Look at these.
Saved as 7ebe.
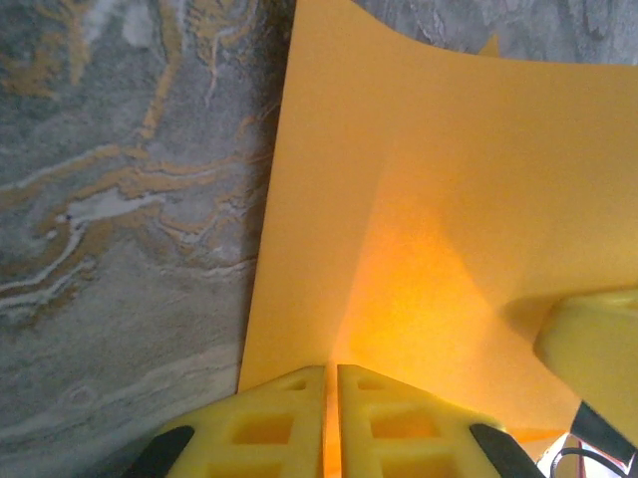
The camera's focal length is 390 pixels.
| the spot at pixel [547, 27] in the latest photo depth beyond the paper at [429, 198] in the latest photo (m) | 0.036 |
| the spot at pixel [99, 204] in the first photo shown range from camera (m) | 0.048 |
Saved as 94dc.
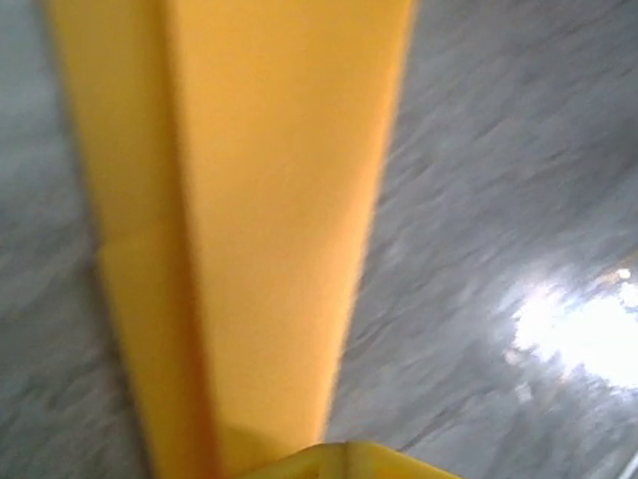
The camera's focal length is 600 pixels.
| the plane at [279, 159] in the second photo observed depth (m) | 0.086 |
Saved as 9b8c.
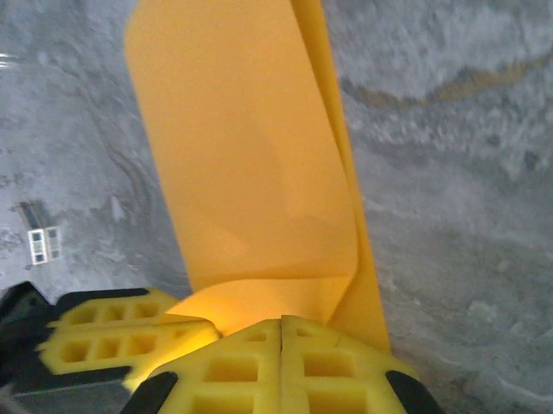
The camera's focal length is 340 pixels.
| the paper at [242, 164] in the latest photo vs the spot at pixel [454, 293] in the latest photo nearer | spot at pixel [454, 293] in the latest photo |
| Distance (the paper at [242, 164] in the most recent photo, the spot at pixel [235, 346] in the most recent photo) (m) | 0.061 |
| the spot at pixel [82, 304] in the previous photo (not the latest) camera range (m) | 0.074 |
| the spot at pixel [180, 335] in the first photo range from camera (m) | 0.063 |
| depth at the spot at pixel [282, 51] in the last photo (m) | 0.092 |
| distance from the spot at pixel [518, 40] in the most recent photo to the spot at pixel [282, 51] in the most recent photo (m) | 0.056 |
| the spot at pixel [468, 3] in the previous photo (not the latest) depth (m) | 0.103 |
